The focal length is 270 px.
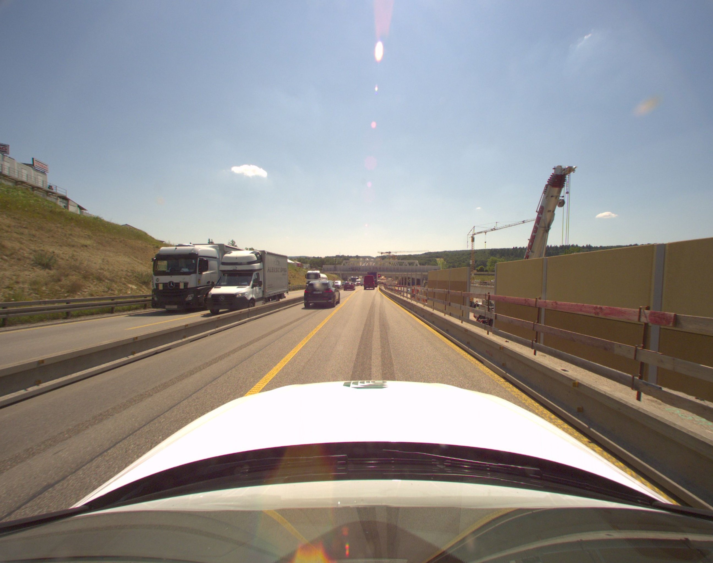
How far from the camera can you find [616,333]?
9297 millimetres

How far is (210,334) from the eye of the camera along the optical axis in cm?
776

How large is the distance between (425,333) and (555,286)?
8.54 metres

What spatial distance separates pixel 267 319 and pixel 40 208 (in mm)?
25613

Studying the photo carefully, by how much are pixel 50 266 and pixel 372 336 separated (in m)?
21.7

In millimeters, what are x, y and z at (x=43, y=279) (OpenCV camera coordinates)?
(-18179, -37, 15251)

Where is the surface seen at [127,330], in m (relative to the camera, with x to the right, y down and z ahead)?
(-7.90, 1.69, 9.01)

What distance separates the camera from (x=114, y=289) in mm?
18535

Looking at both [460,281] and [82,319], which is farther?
[460,281]

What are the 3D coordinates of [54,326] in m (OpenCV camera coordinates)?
(-11.57, 1.74, 10.05)

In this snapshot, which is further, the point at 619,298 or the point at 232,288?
the point at 232,288

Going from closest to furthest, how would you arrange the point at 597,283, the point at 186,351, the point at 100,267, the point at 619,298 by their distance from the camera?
the point at 186,351 < the point at 619,298 < the point at 597,283 < the point at 100,267

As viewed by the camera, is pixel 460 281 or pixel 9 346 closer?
pixel 9 346

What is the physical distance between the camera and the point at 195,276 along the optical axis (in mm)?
14441

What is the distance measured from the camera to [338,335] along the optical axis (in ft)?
25.0

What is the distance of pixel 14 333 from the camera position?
8699 mm

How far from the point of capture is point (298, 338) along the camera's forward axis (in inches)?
289

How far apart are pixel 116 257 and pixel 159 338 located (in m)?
23.8

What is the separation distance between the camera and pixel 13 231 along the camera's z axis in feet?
58.0

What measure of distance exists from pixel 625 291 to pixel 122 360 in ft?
46.1

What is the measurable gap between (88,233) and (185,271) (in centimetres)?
1760

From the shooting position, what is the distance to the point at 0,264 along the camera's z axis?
14.4 metres

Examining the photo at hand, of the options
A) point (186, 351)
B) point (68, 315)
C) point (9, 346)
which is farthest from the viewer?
point (68, 315)
